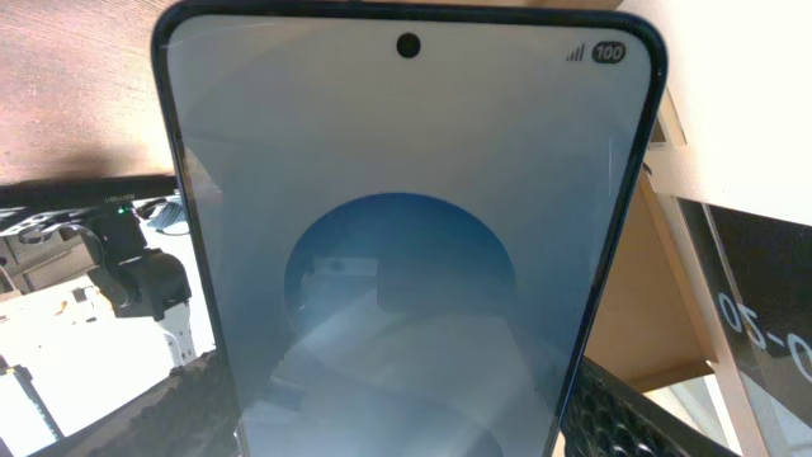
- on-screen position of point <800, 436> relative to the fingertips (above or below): below
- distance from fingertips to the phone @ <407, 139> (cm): 5.6
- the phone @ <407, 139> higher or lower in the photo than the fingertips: higher
